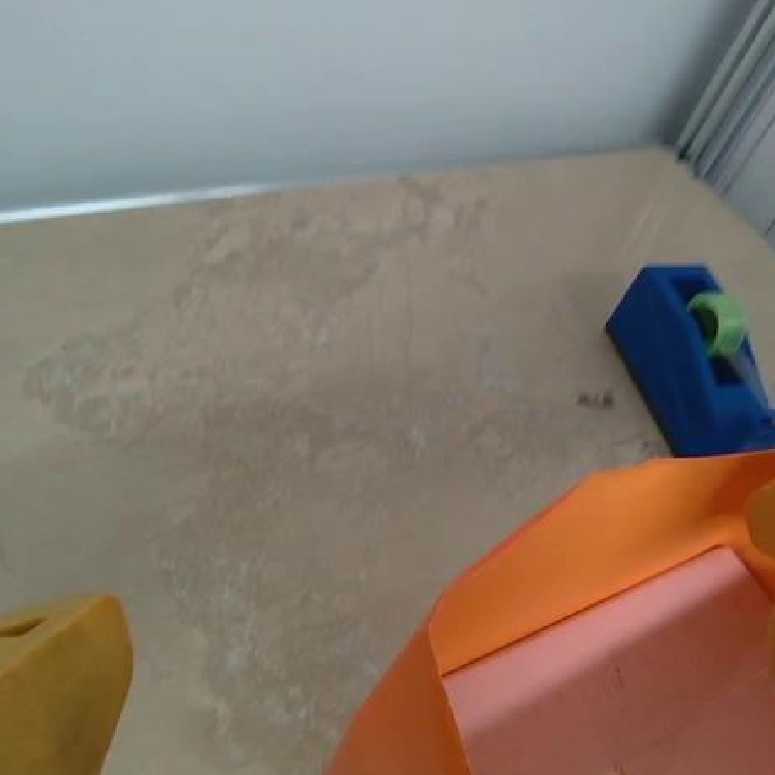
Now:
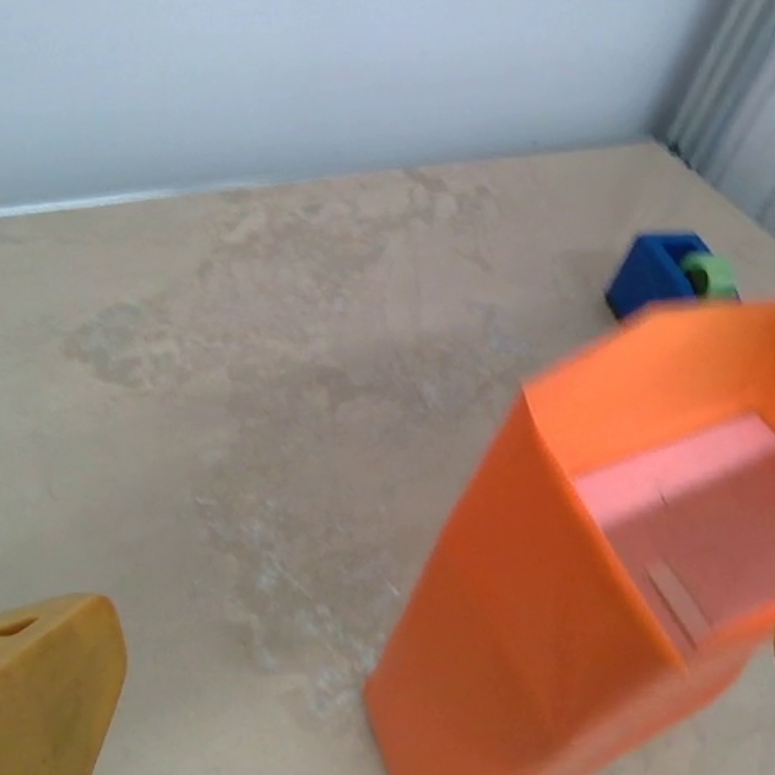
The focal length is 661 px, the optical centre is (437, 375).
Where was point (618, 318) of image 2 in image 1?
[619, 350]
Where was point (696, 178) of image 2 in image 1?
[704, 188]
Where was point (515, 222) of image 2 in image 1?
[515, 239]
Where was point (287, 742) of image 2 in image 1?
out of view
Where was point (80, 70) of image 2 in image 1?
[48, 67]
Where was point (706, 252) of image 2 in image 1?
[715, 290]
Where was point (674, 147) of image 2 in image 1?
[683, 152]
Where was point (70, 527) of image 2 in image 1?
[23, 598]
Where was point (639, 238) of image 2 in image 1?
[643, 269]
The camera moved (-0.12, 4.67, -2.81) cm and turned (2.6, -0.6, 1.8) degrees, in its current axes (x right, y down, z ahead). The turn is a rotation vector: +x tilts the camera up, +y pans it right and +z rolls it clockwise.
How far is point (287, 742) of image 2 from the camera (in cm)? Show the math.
Match in image 1: out of view, so can't triangulate
Depth ≈ 28.4 cm
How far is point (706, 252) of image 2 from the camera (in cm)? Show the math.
Match in image 1: (715, 290)
Lens distortion: small
Corrected for the turn = (715, 290) rotated by (-2.6, 0.6, -1.8) degrees = (719, 311)
Parallax in y = 311 - 252 = 59 px
Pixels from centre = 311 - 375 = -64 px
Depth = (focal length * move down - pixels from centre * move ahead) / parallax = (661 * 4.67 - (-64) * (-2.81)) / 59 = (3086.87 - 179.84) / 59 = 2907.03 / 59 = 49.3 cm
